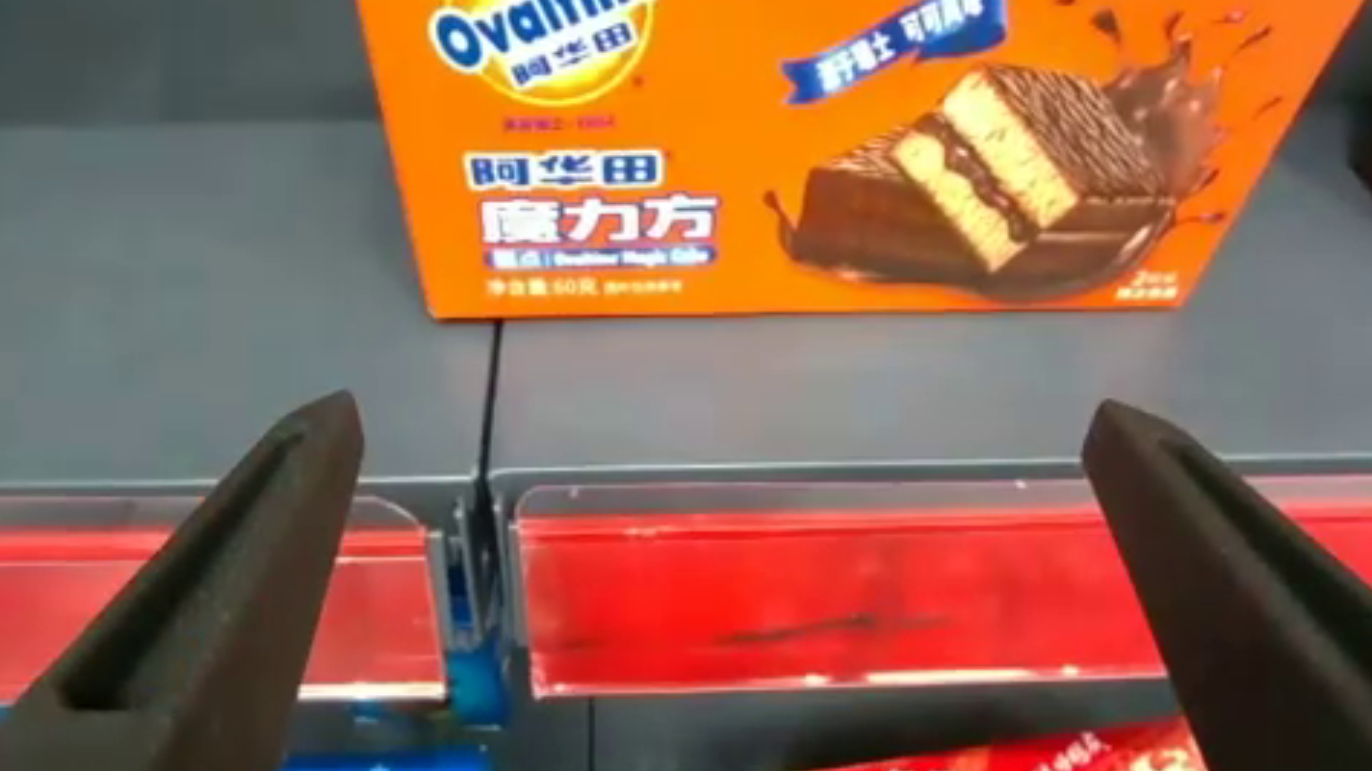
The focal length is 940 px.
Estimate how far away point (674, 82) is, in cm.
17.3
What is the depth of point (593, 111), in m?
0.18
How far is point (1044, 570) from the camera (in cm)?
18.9
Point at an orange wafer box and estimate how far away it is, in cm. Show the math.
Position in the image: (856, 111)
Opposite edges: (385, 128), (1286, 128)
Size in pixels = 1286 - 385 = 901 px
Physical size ~ 17.5 cm
Distance = focal length * physical size / size in pixels = 940 * 17.5 / 901 = 18.3 cm
